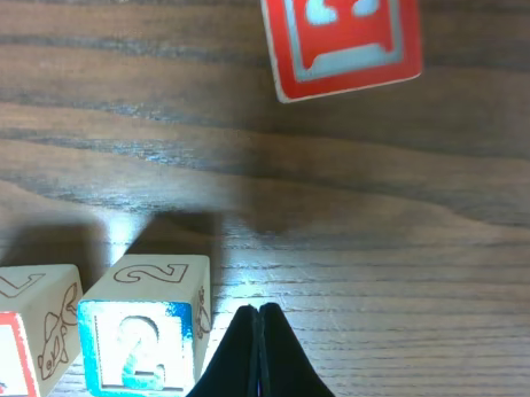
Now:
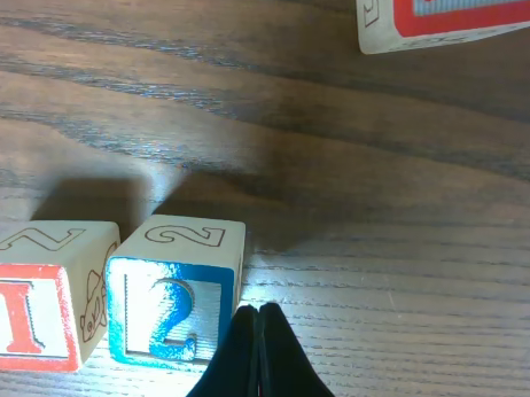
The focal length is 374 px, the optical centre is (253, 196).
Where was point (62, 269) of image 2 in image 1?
[17, 314]
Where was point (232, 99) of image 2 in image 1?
[170, 148]
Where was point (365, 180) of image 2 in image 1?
[296, 213]
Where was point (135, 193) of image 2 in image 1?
[91, 236]
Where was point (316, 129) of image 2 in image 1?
[247, 170]
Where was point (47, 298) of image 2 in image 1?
[5, 342]
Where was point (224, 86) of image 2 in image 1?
[162, 138]
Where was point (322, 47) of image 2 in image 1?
[246, 99]
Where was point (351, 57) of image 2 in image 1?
[273, 106]
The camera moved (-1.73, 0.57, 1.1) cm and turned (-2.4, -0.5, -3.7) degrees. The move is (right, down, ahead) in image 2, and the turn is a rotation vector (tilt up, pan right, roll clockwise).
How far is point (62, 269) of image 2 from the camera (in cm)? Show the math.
Same point in image 1: (17, 314)
Lens distortion: small
Without the rotation = (17, 314) rotated by (2.4, 0.5, 3.7) degrees = (18, 281)
Shift in x = 18 - 62 = -44 px
Pixels from centre = 18 - 253 = -235 px
Depth = (focal length * move right - pixels from centre * move ahead) / shift = (374 * (-1.73) - (-235) * 1.1) / (-44) = (-647.02 - (-258.5)) / (-44) = -388.52 / (-44) = 8.8 cm
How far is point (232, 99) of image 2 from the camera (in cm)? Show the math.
Same point in image 1: (170, 148)
Lens distortion: small
Without the rotation = (170, 148) rotated by (2.4, 0.5, 3.7) degrees = (177, 127)
Shift in x = 177 - 232 = -55 px
Pixels from centre = 177 - 253 = -76 px
Depth = (focal length * move right - pixels from centre * move ahead) / shift = (374 * (-1.73) - (-76) * 1.1) / (-55) = (-647.02 - (-83.6)) / (-55) = -563.42 / (-55) = 10.2 cm
